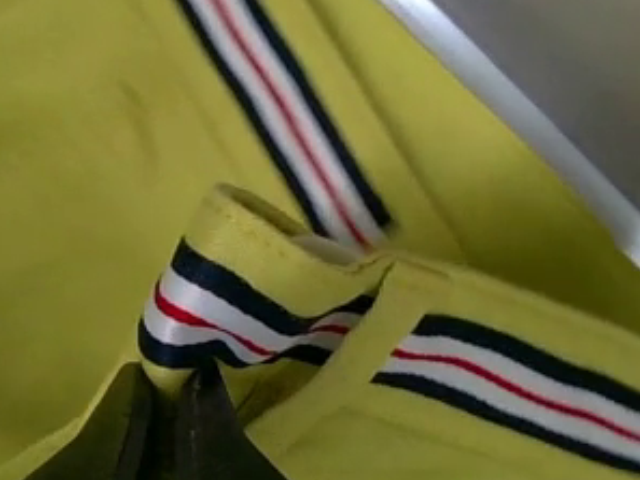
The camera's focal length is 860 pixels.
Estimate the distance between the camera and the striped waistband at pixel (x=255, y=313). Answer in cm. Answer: 13.6 centimetres.
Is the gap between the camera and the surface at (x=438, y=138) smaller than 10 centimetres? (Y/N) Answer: N
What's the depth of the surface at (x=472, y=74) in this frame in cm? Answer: It's roughly 25.3 centimetres from the lens.
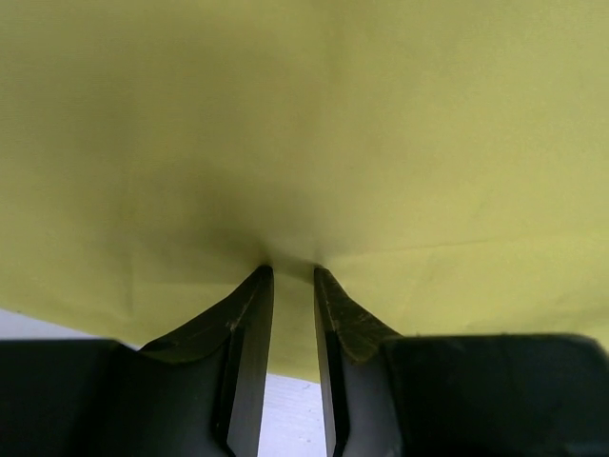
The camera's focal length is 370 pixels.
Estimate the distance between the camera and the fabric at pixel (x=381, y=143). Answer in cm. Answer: 11.8 centimetres.
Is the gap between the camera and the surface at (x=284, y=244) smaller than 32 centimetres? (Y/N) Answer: Y
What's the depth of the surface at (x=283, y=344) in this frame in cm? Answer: It's roughly 16.6 centimetres from the lens.
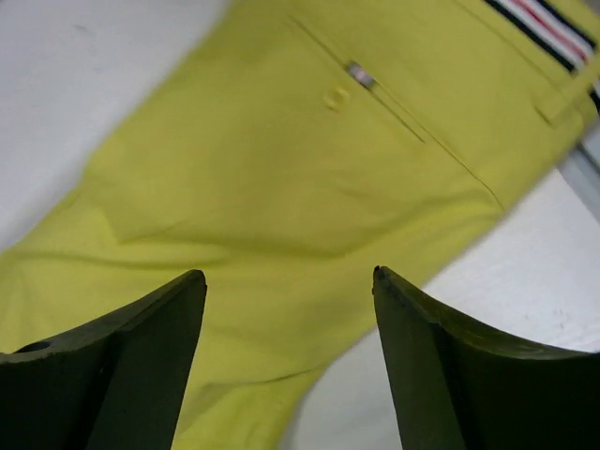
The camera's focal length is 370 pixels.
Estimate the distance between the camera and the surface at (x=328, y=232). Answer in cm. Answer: 26.5 centimetres.
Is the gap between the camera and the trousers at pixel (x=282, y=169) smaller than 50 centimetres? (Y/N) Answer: Y
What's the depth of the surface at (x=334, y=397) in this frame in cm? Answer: It's roughly 26.4 centimetres from the lens.
